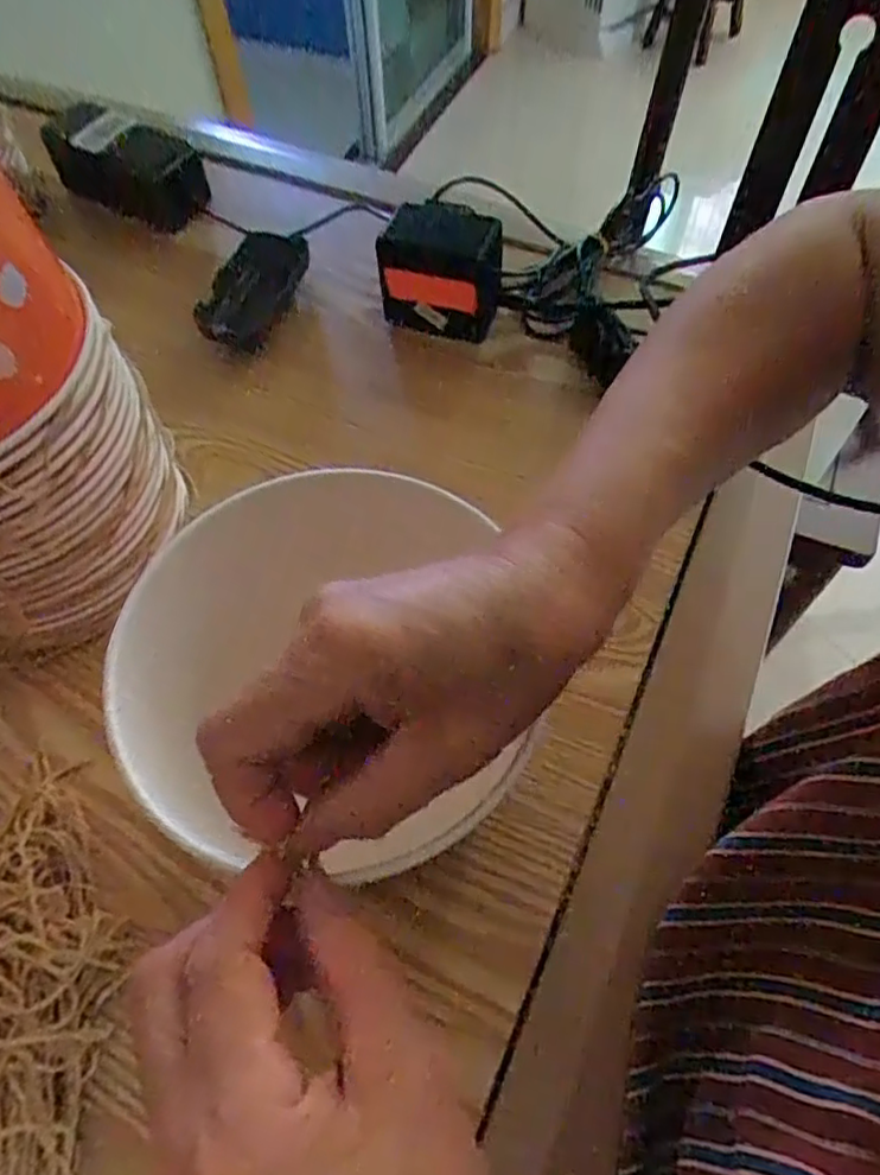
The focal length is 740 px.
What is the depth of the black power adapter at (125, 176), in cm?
61.3
